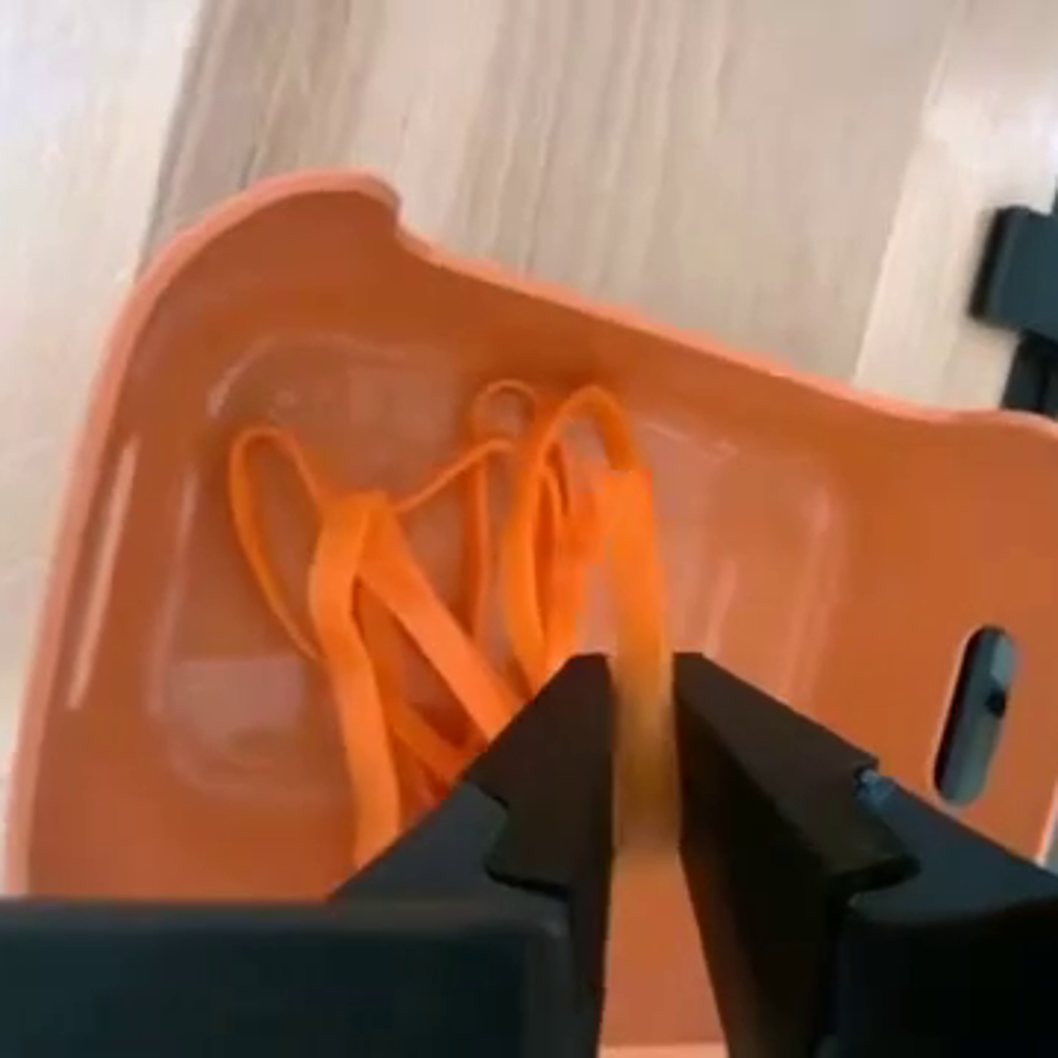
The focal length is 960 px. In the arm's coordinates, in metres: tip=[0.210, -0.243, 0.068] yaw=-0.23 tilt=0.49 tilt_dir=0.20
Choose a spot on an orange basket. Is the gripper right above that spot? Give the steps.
Orange basket: pixel (886, 559)
Going straight down, the gripper lands at: (462, 611)
Error right in the image ≈ 0.089 m
Error up in the image ≈ 0.003 m
Image right, in the arm's axes = (cos(yaw), sin(yaw)) = (cos(-0.23), sin(-0.23)) = (0.974, -0.228)
Image up, in the arm's axes = (-sin(yaw), cos(yaw)) = (0.228, 0.974)
Move = error right × image right + error up × image up = 0.089 × (0.974, -0.228) + 0.003 × (0.228, 0.974) = (0.087, -0.017) m
Target = tip + move = (0.210, -0.243) + (0.087, -0.017) = (0.297, -0.260) m
Distance to move = √(0.087² + (-0.017)²) = 0.089 m
Lined up (within 0.02 m)? 0.089 ≥ 0.02, so no
